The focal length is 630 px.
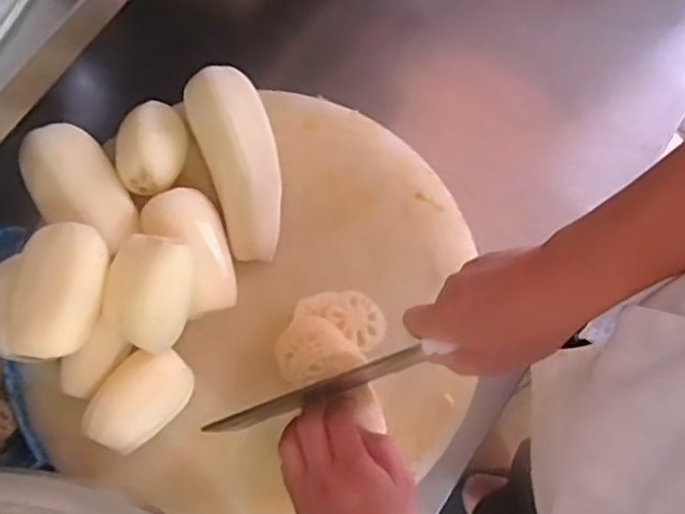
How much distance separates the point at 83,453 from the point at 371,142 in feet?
1.376

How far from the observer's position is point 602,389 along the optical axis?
0.400 metres

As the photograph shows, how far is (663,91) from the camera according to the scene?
0.782 m

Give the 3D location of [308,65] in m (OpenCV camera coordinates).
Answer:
(-0.041, -0.237, 0.783)

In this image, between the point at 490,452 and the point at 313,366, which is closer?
the point at 313,366

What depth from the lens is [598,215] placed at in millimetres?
410

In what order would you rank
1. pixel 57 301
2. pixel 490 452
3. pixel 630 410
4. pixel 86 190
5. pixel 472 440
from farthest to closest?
pixel 490 452
pixel 472 440
pixel 86 190
pixel 57 301
pixel 630 410

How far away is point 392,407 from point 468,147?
330 millimetres

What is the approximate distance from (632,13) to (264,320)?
1.993 ft

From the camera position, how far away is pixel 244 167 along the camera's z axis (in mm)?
618

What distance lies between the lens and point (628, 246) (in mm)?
387

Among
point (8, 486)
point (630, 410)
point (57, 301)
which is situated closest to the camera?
point (630, 410)

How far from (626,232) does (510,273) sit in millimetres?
81

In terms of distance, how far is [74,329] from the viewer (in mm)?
537

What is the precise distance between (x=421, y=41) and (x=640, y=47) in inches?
10.92

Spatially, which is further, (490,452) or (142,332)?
(490,452)

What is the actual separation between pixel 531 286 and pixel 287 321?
284 millimetres

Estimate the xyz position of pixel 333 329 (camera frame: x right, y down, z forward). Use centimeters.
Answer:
(-0.8, 6.9, 60.2)

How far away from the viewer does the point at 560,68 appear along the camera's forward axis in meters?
0.800

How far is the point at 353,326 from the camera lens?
0.615m

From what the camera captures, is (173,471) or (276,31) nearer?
(173,471)

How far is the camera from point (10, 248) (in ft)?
2.126

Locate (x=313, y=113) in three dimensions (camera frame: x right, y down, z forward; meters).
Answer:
(-0.031, -0.156, 0.686)
